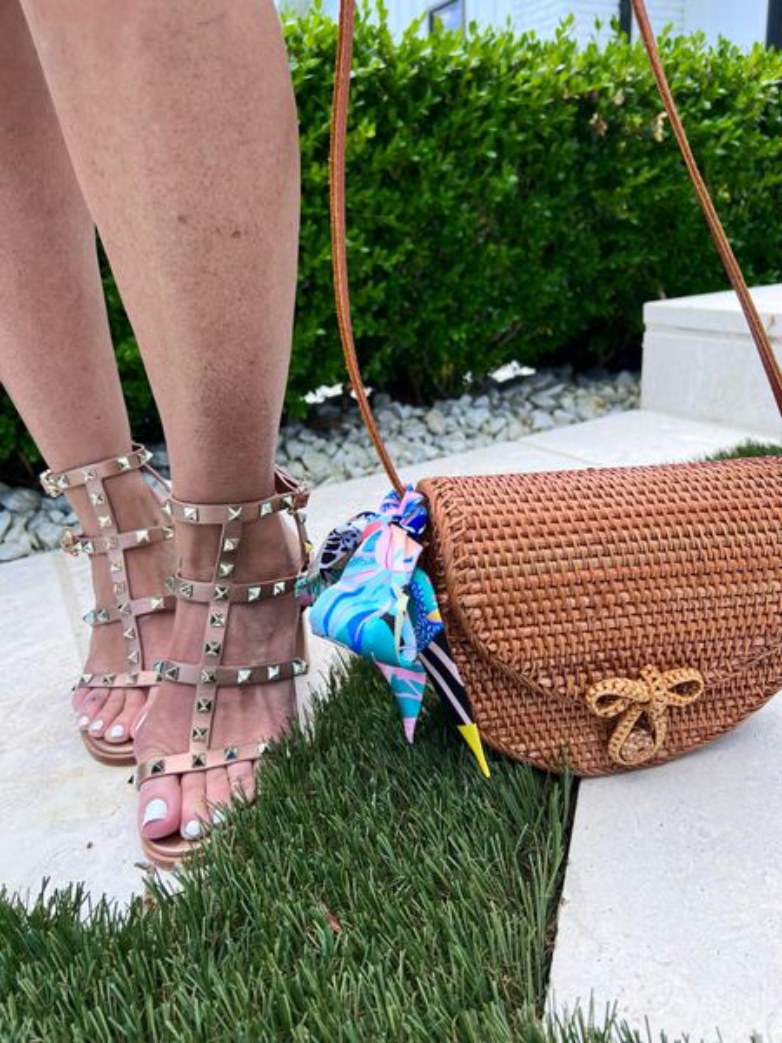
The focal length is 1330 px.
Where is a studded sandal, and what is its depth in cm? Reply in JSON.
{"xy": [212, 644], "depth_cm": 68.0}
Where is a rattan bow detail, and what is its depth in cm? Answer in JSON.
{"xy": [642, 710], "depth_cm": 62.5}
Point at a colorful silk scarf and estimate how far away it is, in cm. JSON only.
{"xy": [390, 609], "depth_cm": 57.8}
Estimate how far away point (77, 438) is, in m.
0.738
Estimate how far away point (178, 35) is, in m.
0.568
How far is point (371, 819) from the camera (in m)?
0.616
